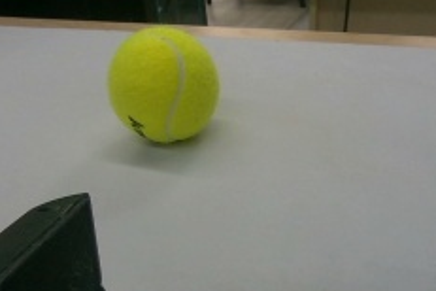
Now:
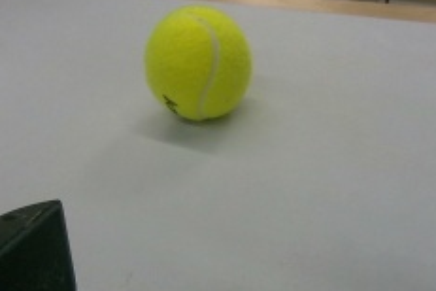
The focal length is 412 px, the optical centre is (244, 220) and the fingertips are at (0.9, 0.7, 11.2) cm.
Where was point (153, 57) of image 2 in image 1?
[117, 78]
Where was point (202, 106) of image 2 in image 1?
[170, 126]
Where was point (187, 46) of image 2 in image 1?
[152, 64]
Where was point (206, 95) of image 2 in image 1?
[174, 114]
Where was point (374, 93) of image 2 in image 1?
[343, 109]
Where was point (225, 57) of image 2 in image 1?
[191, 75]
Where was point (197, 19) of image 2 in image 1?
[160, 38]
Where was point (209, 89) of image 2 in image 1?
[176, 108]
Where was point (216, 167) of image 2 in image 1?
[188, 186]
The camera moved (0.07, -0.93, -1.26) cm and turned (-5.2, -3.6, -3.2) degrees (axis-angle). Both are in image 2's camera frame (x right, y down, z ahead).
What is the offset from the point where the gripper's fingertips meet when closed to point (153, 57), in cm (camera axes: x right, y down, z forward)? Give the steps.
Same point in image 1: (117, 78)
Lens distortion: small
Corrected for the turn = (117, 78) rotated by (5.2, 3.6, 3.2) degrees = (150, 31)
Disparity in y = 31 - 57 = -26 px
Pixels from centre = 31 - 220 = -189 px
Depth = (focal length × move down - pixels from centre × move ahead) / disparity = (412 × (-0.93) - (-189) × (-1.26)) / (-26) = (-383.16 - 238.14) / (-26) = -621.3 / (-26) = 23.9 cm
Right of the camera = (x - centre x) × depth / focal length = (153 - 244) × 23.9 / 412 = -5.3 cm
Down from the camera = (y - centre y) × depth / focal length = (57 - 220) × 23.9 / 412 = -9.5 cm
Offset = (right, down, depth) - fingertips = (-5.3, -9.5, 23.9) - (0.9, 0.7, 11.2) = (-6.2, -10.2, 12.7) cm
If I closed now, would that point be between the fingertips? no
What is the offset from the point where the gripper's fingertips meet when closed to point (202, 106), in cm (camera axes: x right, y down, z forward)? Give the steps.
Same point in image 1: (170, 126)
Lens distortion: small
Corrected for the turn = (170, 126) rotated by (5.2, 3.6, 3.2) degrees = (201, 83)
Disparity in y = 83 - 106 = -23 px
Pixels from centre = 83 - 220 = -137 px
Depth = (focal length × move down - pixels from centre × move ahead) / disparity = (412 × (-0.93) - (-137) × (-1.26)) / (-23) = (-383.16 - 172.62) / (-23) = -555.78 / (-23) = 24.2 cm
Right of the camera = (x - centre x) × depth / focal length = (202 - 244) × 24.2 / 412 = -2.5 cm
Down from the camera = (y - centre y) × depth / focal length = (106 - 220) × 24.2 / 412 = -6.7 cm
Offset = (right, down, depth) - fingertips = (-2.5, -6.7, 24.2) - (0.9, 0.7, 11.2) = (-3.4, -7.4, 13.0) cm
If I closed now, would that point be between the fingertips? no
